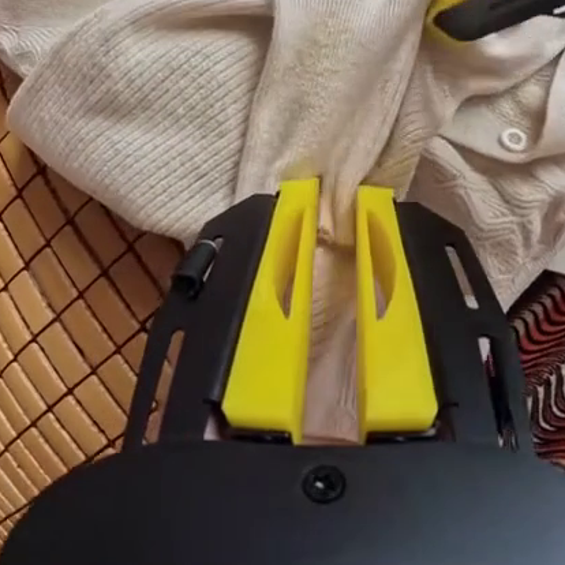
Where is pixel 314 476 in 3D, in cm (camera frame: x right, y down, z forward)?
(0.4, 3.0, 5.7)

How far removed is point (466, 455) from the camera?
0.177 ft

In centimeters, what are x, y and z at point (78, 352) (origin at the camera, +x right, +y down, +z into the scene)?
(-14.4, 5.5, 26.0)

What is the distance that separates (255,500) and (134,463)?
2.0 centimetres

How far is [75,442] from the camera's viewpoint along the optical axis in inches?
10.49

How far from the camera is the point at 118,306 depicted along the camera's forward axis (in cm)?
25.3

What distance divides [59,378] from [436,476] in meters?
0.284

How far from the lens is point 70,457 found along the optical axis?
0.269 meters

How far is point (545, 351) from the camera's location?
1.153 feet

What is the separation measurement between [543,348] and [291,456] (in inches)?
16.10

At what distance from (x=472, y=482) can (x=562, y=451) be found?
1.091 feet

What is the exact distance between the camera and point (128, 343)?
0.254 meters

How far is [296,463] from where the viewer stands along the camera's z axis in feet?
0.188

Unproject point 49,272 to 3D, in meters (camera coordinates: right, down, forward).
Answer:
(-0.169, 0.001, 0.258)

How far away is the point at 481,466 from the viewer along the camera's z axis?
52 millimetres

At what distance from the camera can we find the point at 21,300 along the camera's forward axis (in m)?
0.261

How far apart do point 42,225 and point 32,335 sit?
0.081m
